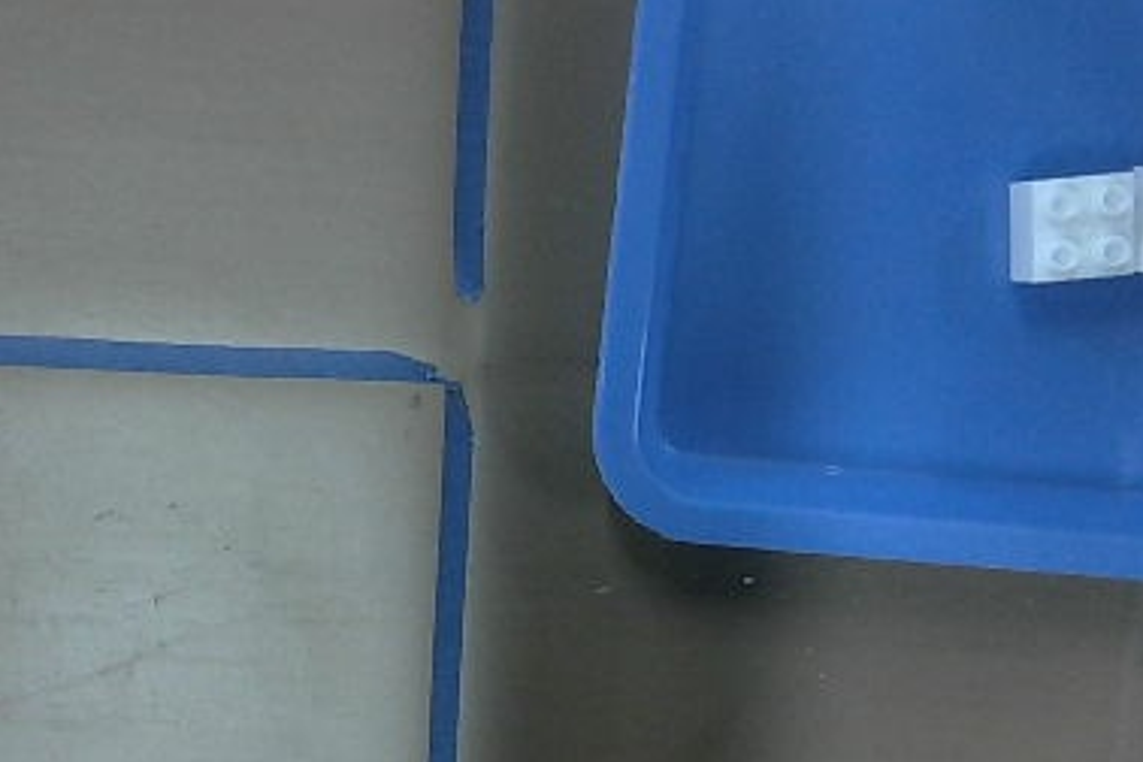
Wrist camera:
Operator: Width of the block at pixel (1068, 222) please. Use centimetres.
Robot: 3.6 centimetres
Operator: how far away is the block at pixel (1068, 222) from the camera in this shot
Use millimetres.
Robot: 439 millimetres
